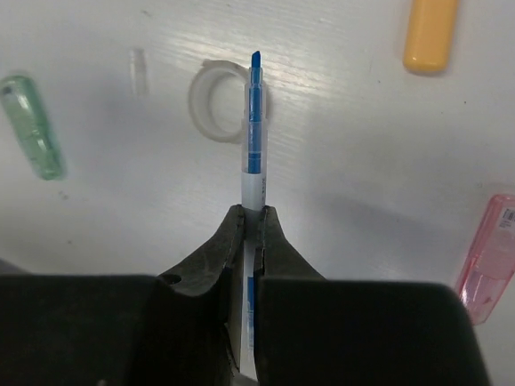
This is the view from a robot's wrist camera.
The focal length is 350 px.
For a two-finger grasp, how wide is the green marker?

Somewhere near 1 in.

Along its longest axis, how long is the green marker?

Roughly 3 in.

